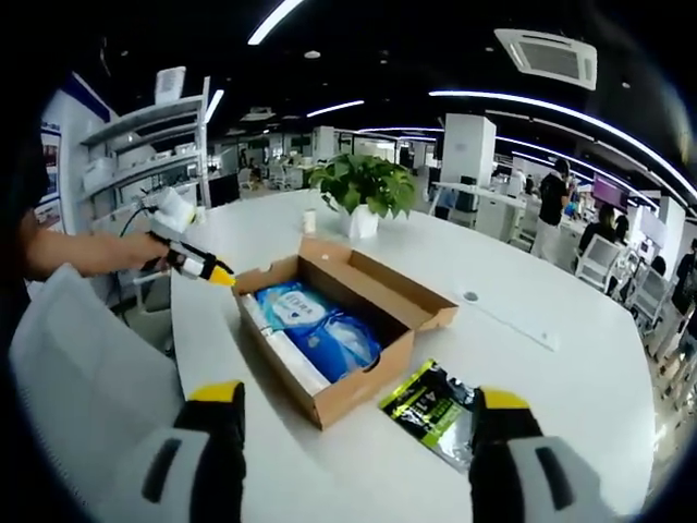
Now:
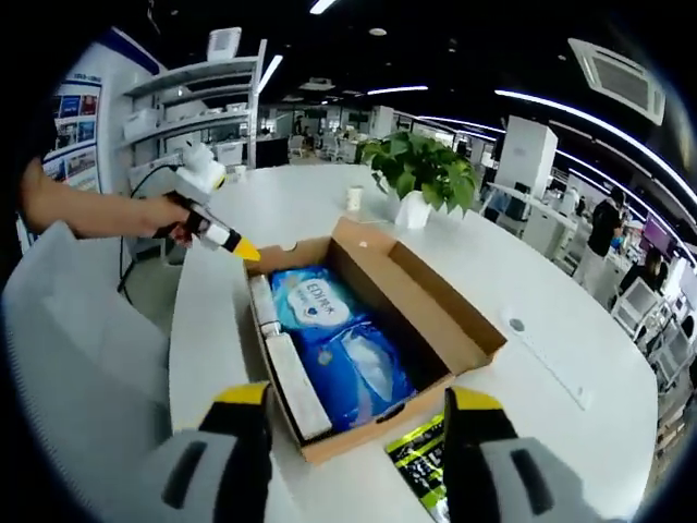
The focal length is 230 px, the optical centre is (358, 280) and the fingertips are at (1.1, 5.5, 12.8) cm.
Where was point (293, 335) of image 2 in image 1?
[286, 331]
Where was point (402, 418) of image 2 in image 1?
[384, 374]
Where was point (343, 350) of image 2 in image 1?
[327, 333]
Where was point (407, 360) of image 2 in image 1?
[376, 332]
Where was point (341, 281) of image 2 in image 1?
[313, 289]
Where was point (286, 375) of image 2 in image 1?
[288, 358]
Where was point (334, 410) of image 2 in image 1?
[330, 373]
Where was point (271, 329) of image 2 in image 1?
[266, 332]
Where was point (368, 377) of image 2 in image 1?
[350, 347]
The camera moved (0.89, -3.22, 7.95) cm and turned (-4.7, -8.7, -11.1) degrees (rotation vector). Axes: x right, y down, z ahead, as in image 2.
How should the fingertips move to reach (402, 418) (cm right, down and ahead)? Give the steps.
Same point in image 1: (384, 374)
Lens distortion: too large to triangulate
Depth ≈ 19.6 cm
Right of the camera ≈ 4.4 cm
Down from the camera ≈ 13.8 cm
From the fingertips = (right, down, depth) - fingertips = (4.4, 13.8, 19.6) - (1.1, 5.5, 12.8) = (3.3, 8.3, 6.8) cm
Between the fingers? no
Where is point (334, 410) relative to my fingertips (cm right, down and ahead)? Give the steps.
Same point in image 1: (330, 373)
Lens distortion: too large to triangulate
Depth ≈ 18.7 cm
Right of the camera ≈ -2.1 cm
Down from the camera ≈ 12.0 cm
From the fingertips = (right, down, depth) - fingertips = (-2.1, 12.0, 18.7) - (1.1, 5.5, 12.8) = (-3.2, 6.5, 5.9) cm
Between the fingers? no
